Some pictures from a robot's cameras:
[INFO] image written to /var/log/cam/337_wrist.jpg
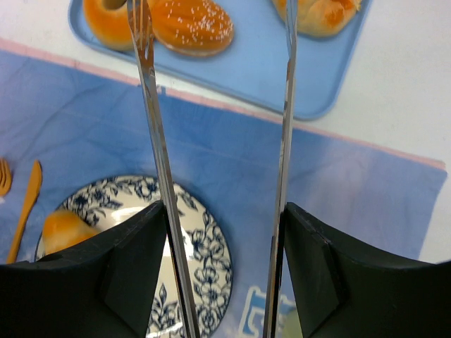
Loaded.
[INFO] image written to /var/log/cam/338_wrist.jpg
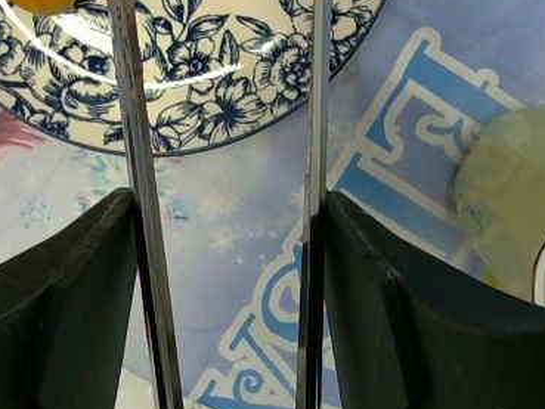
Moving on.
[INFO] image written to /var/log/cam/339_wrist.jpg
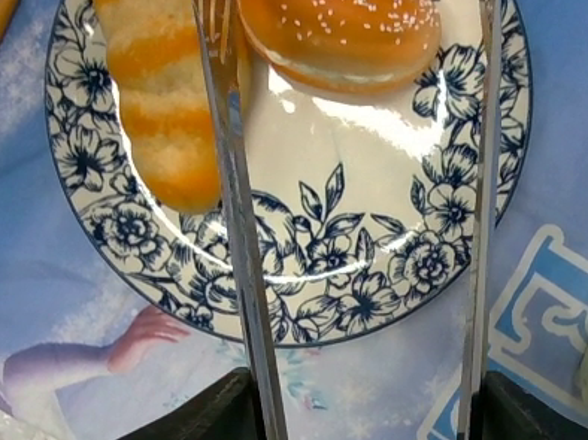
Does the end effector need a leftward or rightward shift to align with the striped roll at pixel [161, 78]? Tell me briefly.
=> Going by the photo, left.
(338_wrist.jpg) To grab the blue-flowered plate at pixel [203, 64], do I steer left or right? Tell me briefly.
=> For the blue-flowered plate at pixel [203, 64], it's left.
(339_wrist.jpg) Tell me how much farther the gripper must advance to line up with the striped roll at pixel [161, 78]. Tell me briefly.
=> 0.139 meters along the approach axis.
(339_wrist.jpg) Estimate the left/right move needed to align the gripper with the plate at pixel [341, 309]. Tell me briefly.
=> It's 0.012 meters left.
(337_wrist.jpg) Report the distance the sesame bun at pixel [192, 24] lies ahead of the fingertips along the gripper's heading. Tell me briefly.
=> About 0.188 meters.
